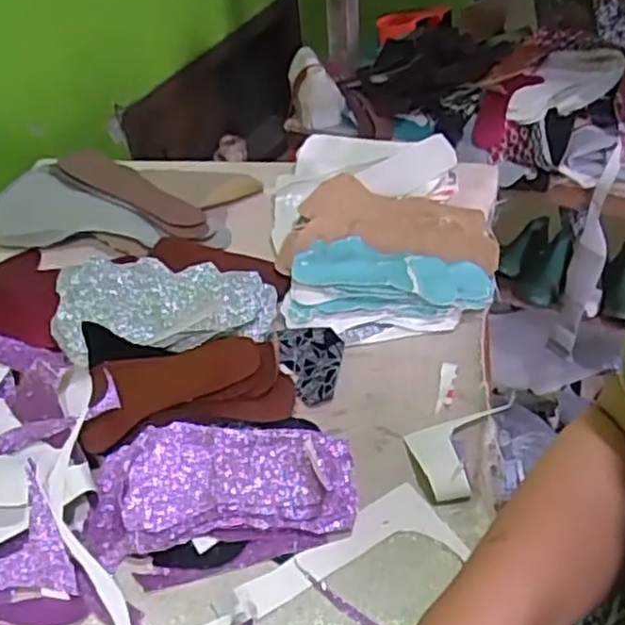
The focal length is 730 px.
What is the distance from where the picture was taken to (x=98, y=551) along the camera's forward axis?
567 millimetres

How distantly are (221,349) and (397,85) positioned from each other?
28.58 inches

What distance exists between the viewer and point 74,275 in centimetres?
76.5

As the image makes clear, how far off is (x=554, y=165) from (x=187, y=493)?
2.502 feet

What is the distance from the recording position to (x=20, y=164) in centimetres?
121.1

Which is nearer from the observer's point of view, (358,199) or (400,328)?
(400,328)

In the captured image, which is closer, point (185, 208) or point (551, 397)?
point (185, 208)

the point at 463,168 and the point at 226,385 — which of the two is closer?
the point at 226,385

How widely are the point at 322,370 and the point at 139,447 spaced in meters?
0.183

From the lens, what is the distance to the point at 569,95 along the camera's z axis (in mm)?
1153

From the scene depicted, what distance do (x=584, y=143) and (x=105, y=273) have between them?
72.8cm

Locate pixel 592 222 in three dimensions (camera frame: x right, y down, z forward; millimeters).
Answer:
(428, -137, 1119)

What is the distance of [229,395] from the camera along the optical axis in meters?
0.651

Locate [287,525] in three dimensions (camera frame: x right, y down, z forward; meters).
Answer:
(-0.020, 0.167, 0.571)

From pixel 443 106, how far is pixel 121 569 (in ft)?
2.954

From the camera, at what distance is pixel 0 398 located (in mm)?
651

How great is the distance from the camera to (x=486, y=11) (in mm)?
1465

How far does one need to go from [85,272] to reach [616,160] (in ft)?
2.558

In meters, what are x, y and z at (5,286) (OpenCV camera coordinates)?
(-0.346, -0.030, 0.812)

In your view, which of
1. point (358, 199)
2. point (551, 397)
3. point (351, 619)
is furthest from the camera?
point (551, 397)

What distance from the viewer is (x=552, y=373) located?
1.649 m

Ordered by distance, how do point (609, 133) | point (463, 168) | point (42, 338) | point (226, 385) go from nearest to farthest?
point (226, 385) < point (42, 338) < point (463, 168) < point (609, 133)

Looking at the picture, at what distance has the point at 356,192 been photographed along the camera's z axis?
0.815 metres
